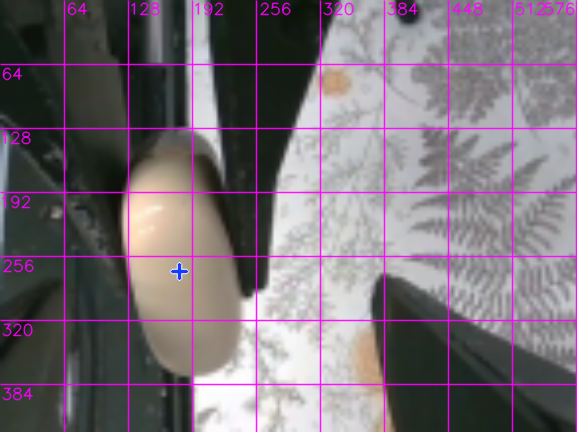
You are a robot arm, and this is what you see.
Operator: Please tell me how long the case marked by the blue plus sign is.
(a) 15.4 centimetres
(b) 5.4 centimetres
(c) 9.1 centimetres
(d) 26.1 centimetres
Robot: b
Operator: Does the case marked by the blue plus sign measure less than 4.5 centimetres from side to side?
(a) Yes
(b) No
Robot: a
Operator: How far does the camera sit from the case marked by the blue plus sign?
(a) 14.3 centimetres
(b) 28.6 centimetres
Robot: a
